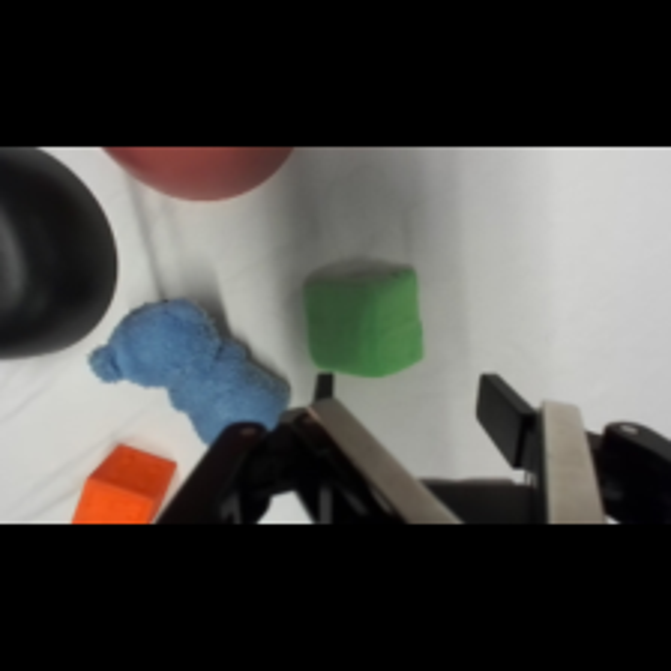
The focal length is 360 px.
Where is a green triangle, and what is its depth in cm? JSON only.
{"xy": [363, 316], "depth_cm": 27.7}
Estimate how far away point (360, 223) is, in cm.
30.3
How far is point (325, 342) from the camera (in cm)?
29.5
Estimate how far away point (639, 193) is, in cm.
31.5
